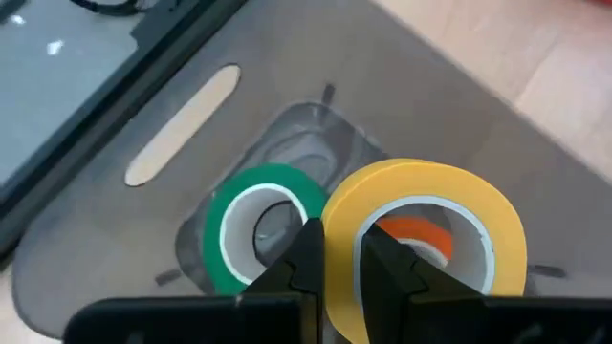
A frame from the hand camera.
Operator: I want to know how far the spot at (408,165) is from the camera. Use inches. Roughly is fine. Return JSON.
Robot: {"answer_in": 4}
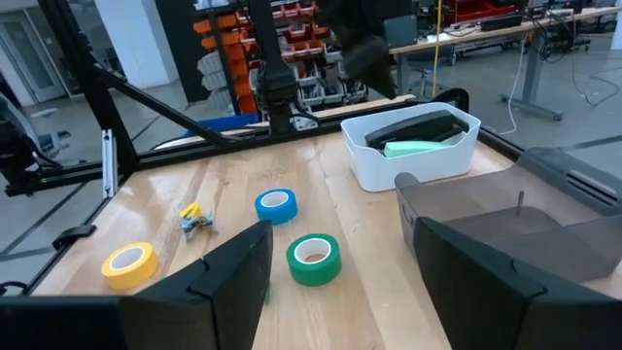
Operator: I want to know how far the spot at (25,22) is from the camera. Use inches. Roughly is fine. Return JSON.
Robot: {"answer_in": 169}
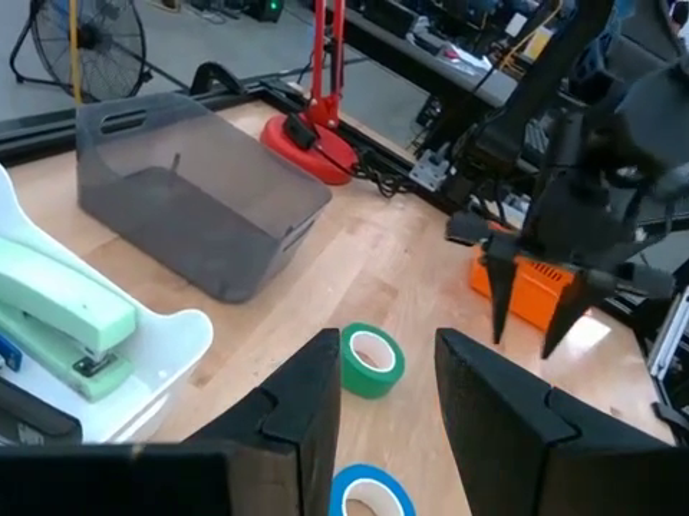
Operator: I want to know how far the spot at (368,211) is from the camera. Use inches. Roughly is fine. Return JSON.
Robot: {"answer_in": 25}
